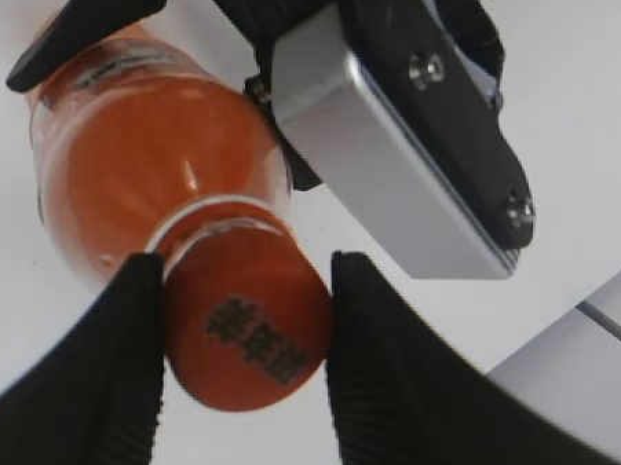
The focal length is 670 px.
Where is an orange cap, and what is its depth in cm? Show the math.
Position in the image: (248, 307)
Opposite edges: (248, 227), (248, 409)
Size in the image = 409 - 227 = 182 px
True size ≈ 3.0 cm
Distance = focal length × true size / size in the image = 670 × 3.0 / 182 = 11.0 cm
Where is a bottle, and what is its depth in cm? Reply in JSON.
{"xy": [157, 158], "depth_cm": 14.8}
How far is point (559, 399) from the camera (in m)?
0.518
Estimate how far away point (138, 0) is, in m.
0.179
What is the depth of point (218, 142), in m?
0.153
